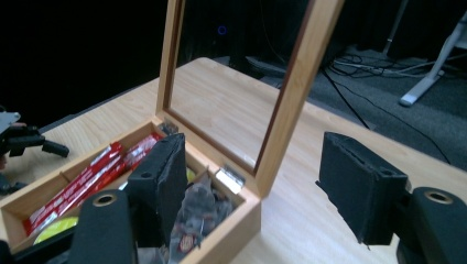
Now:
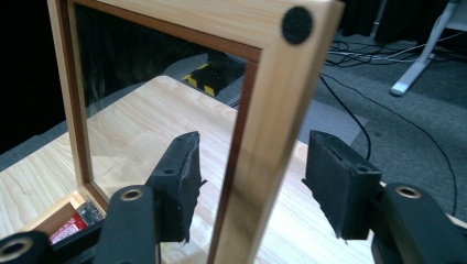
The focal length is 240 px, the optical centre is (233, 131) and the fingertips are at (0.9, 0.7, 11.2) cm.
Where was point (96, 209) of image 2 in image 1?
[172, 126]
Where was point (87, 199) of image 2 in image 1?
[164, 120]
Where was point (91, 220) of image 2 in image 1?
[169, 133]
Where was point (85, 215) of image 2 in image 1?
[163, 130]
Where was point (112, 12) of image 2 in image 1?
out of view
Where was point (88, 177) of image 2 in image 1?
[167, 104]
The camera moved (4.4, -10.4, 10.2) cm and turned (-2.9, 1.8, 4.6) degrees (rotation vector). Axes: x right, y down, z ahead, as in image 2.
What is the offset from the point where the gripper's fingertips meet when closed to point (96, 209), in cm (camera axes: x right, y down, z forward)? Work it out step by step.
Same point in image 1: (172, 126)
Lens distortion: small
Corrected for the turn = (172, 126) rotated by (2.9, -1.8, -4.6) degrees = (163, 119)
Disparity in y = 119 - 209 = -90 px
Pixels from centre = 119 - 131 = -12 px
Depth = (focal length * move down - pixels from centre * move ahead) / disparity = (240 * (-10.4) - (-12) * 10.2) / (-90) = (-2496 - (-122.4)) / (-90) = -2373.6 / (-90) = 26.4 cm
Right of the camera = (x - centre x) * depth / focal length = (96 - 233) * 26.4 / 240 = -15.1 cm
Down from the camera = (y - centre y) * depth / focal length = (209 - 131) * 26.4 / 240 = 8.6 cm
From the fingertips = (right, down, depth) - fingertips = (-15.1, 8.6, 26.4) - (0.9, 0.7, 11.2) = (-16.0, 7.9, 15.2) cm
If I closed now, would that point be between the fingertips? no
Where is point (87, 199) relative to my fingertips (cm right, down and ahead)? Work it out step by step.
Same point in image 1: (164, 120)
Lens distortion: small
Corrected for the turn = (164, 120) rotated by (2.9, -1.8, -4.6) degrees = (154, 114)
Disparity in y = 114 - 199 = -85 px
Pixels from centre = 114 - 131 = -17 px
Depth = (focal length * move down - pixels from centre * move ahead) / disparity = (240 * (-10.4) - (-17) * 10.2) / (-85) = (-2496 - (-173.4)) / (-85) = -2322.6 / (-85) = 27.3 cm
Right of the camera = (x - centre x) * depth / focal length = (87 - 233) * 27.3 / 240 = -16.6 cm
Down from the camera = (y - centre y) * depth / focal length = (199 - 131) * 27.3 / 240 = 7.7 cm
From the fingertips = (right, down, depth) - fingertips = (-16.6, 7.7, 27.3) - (0.9, 0.7, 11.2) = (-17.5, 7.0, 16.1) cm
If I closed now, would that point be between the fingertips? no
